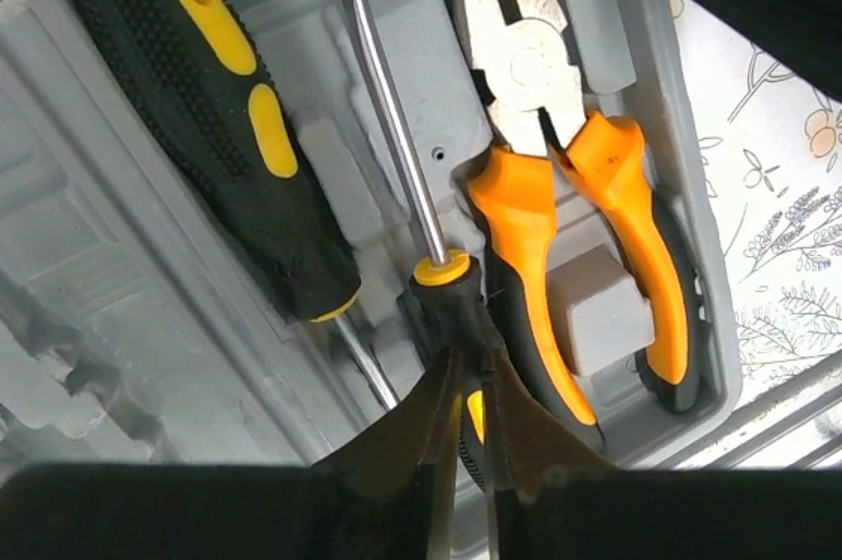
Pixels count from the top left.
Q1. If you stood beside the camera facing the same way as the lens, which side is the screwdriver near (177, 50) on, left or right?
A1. left

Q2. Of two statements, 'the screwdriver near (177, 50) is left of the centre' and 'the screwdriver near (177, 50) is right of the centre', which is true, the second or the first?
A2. the first

